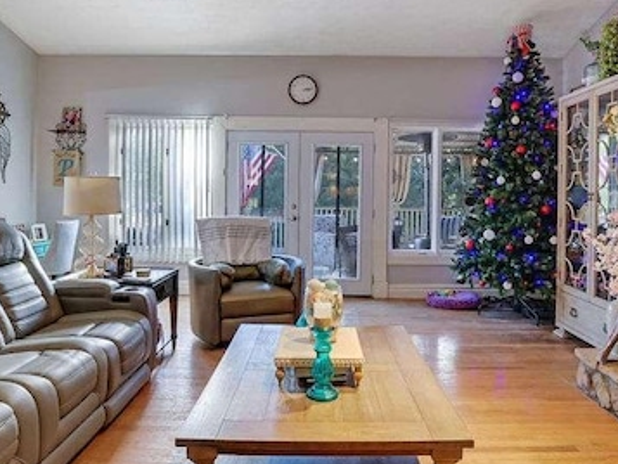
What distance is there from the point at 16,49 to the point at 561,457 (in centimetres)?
628

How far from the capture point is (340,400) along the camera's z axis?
2301 millimetres

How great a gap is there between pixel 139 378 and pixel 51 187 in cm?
399

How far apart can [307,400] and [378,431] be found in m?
0.38

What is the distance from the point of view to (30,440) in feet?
7.60

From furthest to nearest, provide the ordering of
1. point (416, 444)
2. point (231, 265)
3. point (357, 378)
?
point (231, 265) > point (357, 378) > point (416, 444)

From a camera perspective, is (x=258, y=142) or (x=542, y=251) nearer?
(x=542, y=251)

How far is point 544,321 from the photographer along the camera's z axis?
5.71 metres

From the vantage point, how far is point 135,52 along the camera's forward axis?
21.5ft

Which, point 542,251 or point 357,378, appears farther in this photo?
point 542,251

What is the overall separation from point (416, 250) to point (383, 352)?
13.1ft

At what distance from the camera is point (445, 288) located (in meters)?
6.70

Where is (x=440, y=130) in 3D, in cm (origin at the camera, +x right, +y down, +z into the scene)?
(153, -118, 662)

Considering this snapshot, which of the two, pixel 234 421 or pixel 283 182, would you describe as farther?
pixel 283 182

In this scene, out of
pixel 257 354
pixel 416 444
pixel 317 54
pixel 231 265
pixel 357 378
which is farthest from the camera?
pixel 317 54

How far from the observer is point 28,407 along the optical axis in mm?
2319

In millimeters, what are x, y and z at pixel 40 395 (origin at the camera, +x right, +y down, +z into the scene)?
(-1079, 653, 2411)

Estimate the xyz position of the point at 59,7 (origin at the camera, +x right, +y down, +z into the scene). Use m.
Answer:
(-2.43, -2.19, 5.56)

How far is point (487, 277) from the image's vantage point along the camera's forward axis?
5.74 m

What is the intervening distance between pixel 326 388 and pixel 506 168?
3965 millimetres

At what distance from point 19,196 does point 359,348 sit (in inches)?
207

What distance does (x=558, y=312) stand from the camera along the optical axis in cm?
530

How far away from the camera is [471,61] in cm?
645
